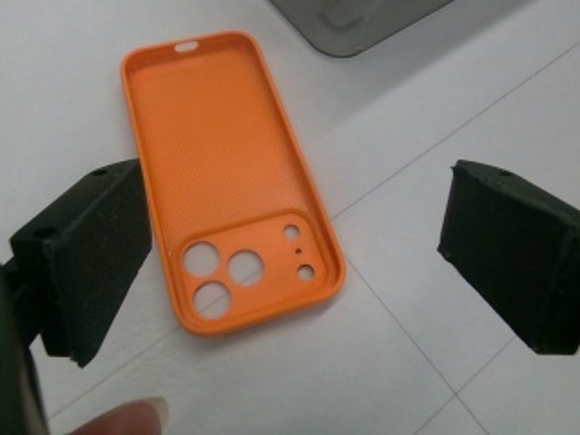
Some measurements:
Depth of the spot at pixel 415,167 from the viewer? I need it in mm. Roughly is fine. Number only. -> 206
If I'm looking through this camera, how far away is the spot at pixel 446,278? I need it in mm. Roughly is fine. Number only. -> 187
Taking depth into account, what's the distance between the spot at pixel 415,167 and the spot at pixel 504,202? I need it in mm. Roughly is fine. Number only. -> 125
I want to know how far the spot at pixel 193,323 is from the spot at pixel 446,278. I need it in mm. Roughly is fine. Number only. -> 118
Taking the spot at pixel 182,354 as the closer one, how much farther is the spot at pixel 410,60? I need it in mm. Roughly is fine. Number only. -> 68
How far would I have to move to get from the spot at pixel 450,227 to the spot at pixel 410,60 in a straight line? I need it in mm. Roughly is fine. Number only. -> 161
